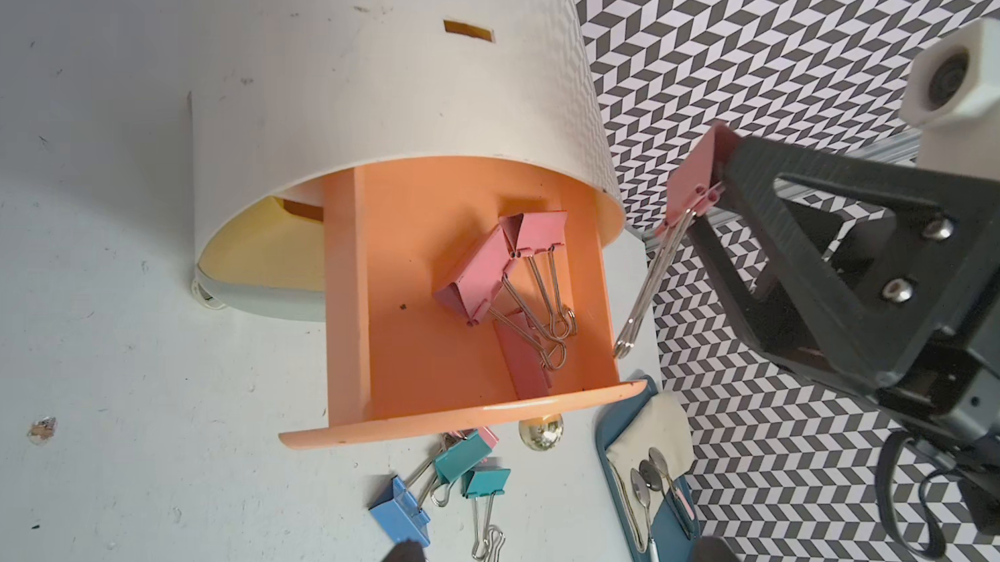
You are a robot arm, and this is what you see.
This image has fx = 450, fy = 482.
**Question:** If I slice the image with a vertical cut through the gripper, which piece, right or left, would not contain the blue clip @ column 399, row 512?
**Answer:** right

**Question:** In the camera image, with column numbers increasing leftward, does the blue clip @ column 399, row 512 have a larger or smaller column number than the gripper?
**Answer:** larger

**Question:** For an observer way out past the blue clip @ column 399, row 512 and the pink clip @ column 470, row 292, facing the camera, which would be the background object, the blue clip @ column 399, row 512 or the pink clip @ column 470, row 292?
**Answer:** the pink clip

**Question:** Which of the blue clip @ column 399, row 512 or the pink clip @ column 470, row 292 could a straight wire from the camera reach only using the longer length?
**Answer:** the blue clip

